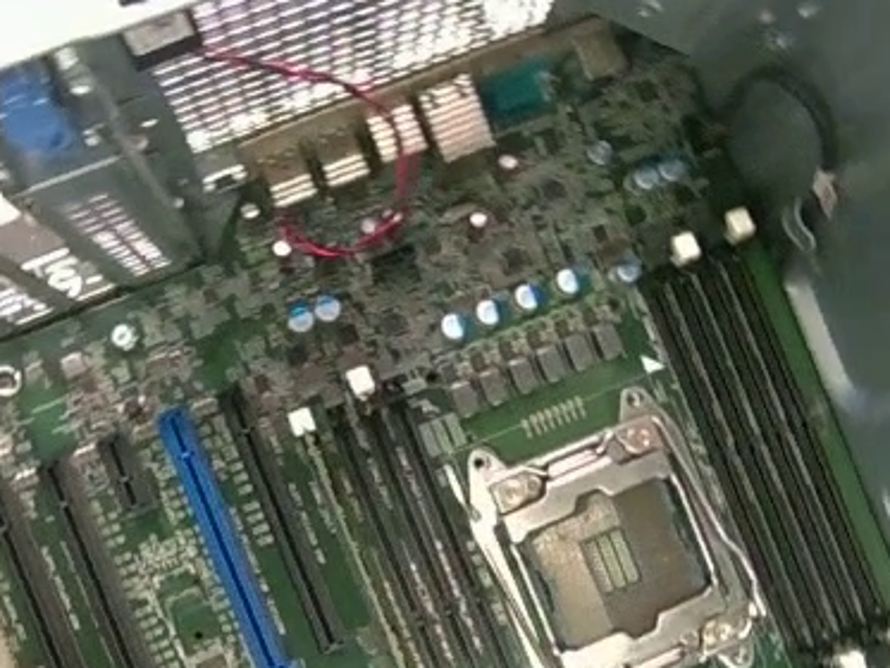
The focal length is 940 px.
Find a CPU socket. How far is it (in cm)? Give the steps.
Location: (607, 545)
Opposite edges: (513, 606), (712, 508)
Span in pixels = sqrt((712 - 513)^2 + (606 - 508)^2) = 222 px
Physical span ≈ 7.6 cm
Distance from the camera = focal length * physical span / span in pixels = 940 * 7.6 / 222 = 32.2 cm
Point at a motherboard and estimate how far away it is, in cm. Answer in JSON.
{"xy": [294, 521], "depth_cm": 30.5}
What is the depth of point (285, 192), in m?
0.298
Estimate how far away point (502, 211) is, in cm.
31.9
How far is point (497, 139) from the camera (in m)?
0.319
